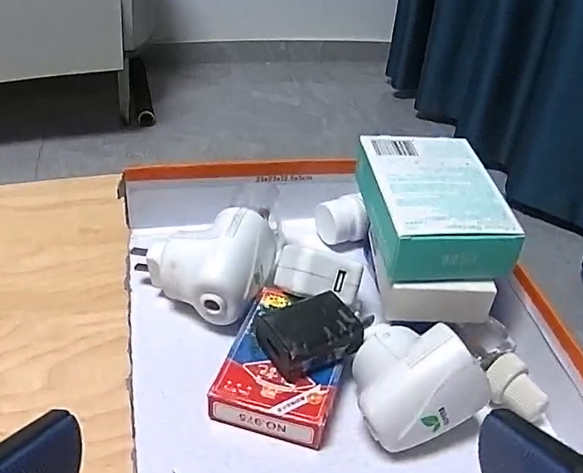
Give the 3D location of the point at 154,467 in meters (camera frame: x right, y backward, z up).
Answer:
(-0.068, -0.286, -0.113)

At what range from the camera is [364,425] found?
314mm

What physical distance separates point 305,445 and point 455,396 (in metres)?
0.079

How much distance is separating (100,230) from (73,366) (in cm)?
12.9

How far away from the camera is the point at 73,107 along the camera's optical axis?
4.695 ft

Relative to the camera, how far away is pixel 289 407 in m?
0.295

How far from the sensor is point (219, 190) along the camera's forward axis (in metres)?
0.446

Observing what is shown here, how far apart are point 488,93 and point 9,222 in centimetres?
108.3

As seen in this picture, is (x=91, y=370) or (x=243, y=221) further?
(x=243, y=221)

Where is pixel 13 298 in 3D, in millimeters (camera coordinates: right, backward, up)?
(-177, -367, -37)

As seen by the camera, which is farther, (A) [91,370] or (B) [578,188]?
(B) [578,188]

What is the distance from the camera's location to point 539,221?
121.5 centimetres

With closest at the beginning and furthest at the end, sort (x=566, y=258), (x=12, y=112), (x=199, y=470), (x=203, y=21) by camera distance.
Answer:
1. (x=199, y=470)
2. (x=566, y=258)
3. (x=12, y=112)
4. (x=203, y=21)

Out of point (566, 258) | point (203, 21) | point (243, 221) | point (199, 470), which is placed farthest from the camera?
point (203, 21)

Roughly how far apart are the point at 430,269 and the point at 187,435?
0.150 m

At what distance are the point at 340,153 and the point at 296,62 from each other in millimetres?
548

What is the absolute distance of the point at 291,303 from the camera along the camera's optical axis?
0.322 metres

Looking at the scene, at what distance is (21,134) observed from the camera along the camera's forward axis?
51.71 inches

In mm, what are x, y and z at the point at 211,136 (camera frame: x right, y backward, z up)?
(-177, -1367, 225)

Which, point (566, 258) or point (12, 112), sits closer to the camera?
point (566, 258)

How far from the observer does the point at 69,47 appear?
1135mm

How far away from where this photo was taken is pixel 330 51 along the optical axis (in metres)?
1.783

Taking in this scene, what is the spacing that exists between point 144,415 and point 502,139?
119.2cm
